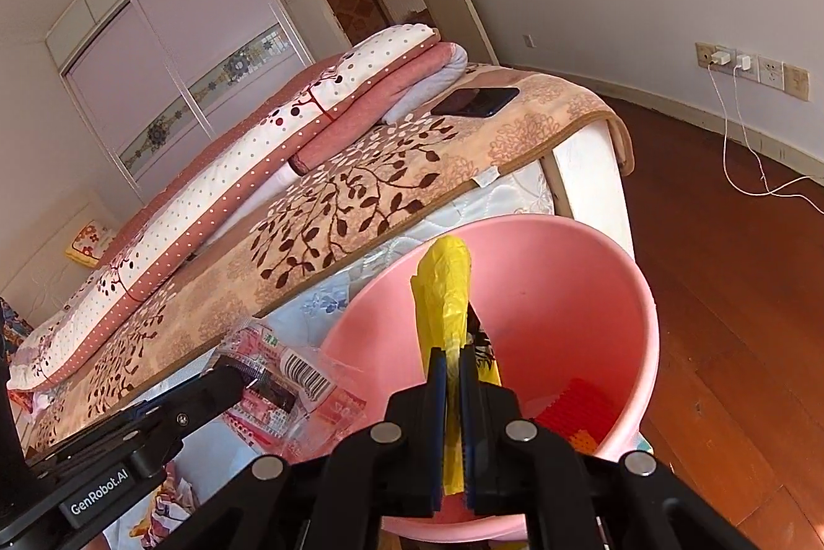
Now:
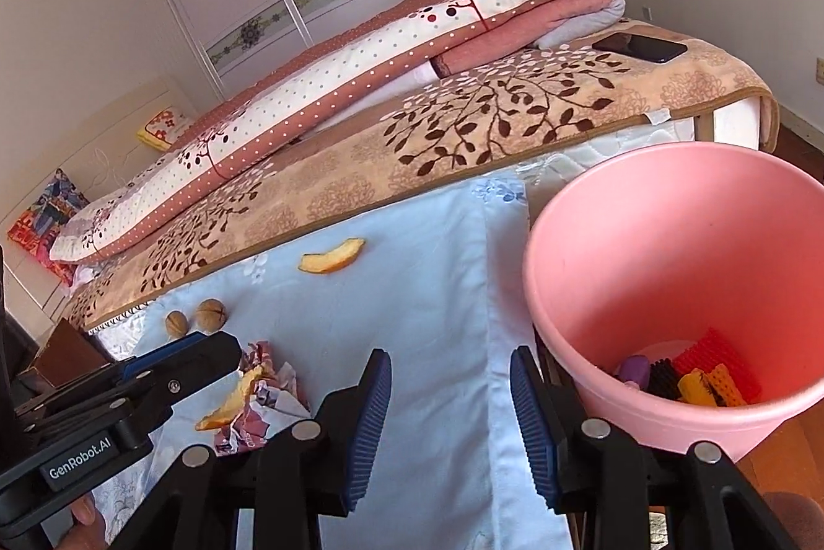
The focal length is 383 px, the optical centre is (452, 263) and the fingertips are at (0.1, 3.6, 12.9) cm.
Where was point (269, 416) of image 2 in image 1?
[166, 523]
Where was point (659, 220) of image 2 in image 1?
[477, 296]
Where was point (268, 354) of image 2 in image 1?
[171, 473]
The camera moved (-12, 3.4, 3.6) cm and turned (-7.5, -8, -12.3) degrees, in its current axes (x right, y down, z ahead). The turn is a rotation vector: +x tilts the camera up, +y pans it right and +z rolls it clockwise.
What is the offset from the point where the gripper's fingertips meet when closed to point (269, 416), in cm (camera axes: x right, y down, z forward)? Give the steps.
Same point in image 1: (166, 523)
Lens distortion: too large to triangulate
Depth by eye ≈ 20.0 cm
Right of the camera ≈ -11.1 cm
Down from the camera ≈ 9.3 cm
From the fingertips = (right, down, depth) - fingertips = (-11.1, 9.3, 20.0) - (0.1, 3.6, 12.9) = (-11.2, 5.7, 7.1) cm
Between the fingers? no
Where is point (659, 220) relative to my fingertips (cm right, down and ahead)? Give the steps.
Same point in image 1: (477, 296)
Lens distortion: too large to triangulate
Depth by eye ≈ 28.7 cm
Right of the camera ≈ 17.4 cm
Down from the camera ≈ -3.6 cm
From the fingertips = (right, down, depth) - fingertips = (17.4, -3.6, 28.7) - (0.1, 3.6, 12.9) = (17.3, -7.2, 15.8) cm
Between the fingers? no
